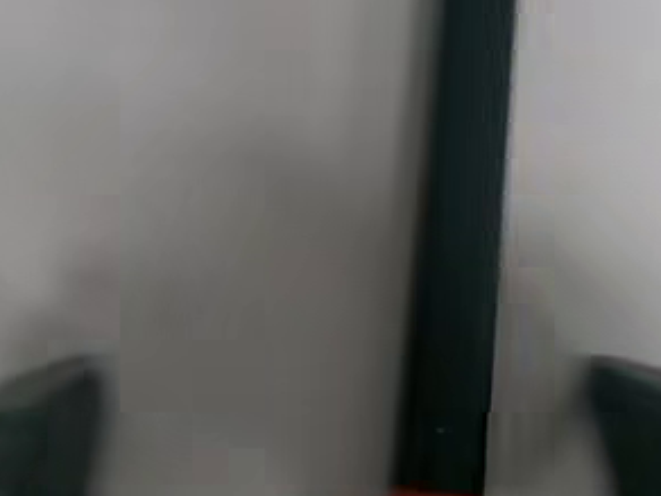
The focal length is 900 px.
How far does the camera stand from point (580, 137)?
0.354ft

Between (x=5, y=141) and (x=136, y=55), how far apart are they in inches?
0.72

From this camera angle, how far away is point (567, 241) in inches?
4.11

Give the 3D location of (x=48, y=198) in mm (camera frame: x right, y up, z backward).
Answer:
(-32, 6, -101)

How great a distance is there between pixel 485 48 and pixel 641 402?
4.4 cm

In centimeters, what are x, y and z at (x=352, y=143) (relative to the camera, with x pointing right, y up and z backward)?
(0.2, 1.2, -10.5)

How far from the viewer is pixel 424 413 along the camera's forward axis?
0.097 m

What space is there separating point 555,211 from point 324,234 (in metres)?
0.027

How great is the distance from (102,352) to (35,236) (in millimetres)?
16

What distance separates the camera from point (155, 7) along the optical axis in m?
0.107

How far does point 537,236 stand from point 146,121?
4.7 centimetres

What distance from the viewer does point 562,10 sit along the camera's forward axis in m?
0.111

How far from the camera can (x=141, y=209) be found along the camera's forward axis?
0.101 metres

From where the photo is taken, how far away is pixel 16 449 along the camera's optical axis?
76 millimetres

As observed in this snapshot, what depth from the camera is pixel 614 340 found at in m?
0.102

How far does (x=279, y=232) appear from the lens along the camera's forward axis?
0.102m

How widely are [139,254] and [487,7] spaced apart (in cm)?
5.0

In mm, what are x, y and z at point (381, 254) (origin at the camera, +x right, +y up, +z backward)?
(6, -1, -102)
